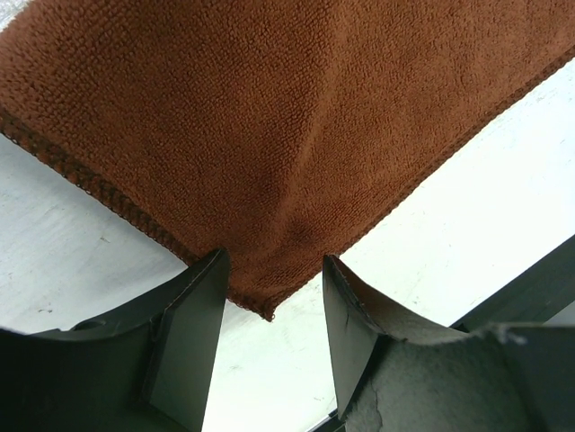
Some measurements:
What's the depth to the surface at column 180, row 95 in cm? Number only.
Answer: 10.9
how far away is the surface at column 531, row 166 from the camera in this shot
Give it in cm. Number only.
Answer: 21.6
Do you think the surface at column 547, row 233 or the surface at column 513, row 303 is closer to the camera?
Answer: surface at column 547, row 233
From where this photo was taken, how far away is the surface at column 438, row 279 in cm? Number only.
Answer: 24.2
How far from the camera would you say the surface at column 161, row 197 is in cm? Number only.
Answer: 12.4
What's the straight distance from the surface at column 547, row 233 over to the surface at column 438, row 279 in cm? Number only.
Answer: 10.8
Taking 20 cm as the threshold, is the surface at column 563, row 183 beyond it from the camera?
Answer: Yes
